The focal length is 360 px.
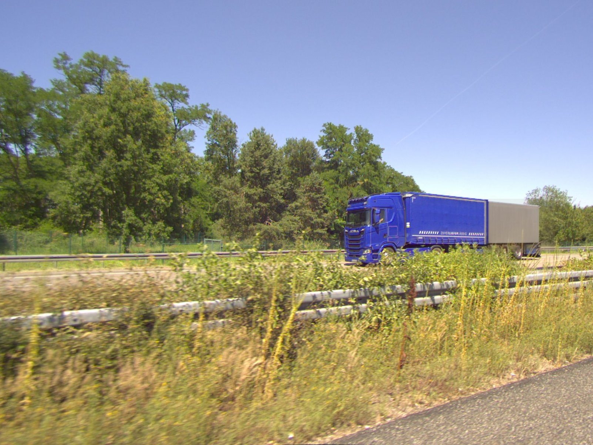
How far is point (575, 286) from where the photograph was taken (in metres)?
5.93

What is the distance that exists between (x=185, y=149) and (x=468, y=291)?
2174 inches

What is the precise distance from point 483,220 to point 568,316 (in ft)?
68.4

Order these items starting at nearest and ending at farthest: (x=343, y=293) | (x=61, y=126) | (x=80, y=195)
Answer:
(x=343, y=293) → (x=80, y=195) → (x=61, y=126)

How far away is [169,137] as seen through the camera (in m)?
33.3

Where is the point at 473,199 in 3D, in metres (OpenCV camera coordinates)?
(11.50, -1.44, 23.02)

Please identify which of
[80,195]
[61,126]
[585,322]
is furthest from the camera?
[61,126]

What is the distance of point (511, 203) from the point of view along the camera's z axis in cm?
2495

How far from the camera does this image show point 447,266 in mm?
5033

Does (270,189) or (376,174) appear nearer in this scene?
(270,189)

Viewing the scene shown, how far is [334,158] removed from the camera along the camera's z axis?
3047 inches

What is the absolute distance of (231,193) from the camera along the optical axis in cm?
4177

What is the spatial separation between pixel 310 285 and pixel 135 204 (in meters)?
29.4

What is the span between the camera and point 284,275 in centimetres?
423

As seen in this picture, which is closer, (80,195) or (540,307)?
(540,307)

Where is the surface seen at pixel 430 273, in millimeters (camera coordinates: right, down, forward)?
(1879, 693, 5000)

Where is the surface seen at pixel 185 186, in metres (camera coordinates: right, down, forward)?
(-16.25, -5.03, 54.92)

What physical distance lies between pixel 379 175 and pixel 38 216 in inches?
2228

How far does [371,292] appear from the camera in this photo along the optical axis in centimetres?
439

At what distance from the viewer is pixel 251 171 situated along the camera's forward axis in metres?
42.6

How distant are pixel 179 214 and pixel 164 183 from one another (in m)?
4.25

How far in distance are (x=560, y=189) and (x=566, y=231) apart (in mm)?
22968

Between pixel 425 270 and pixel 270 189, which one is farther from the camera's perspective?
pixel 270 189
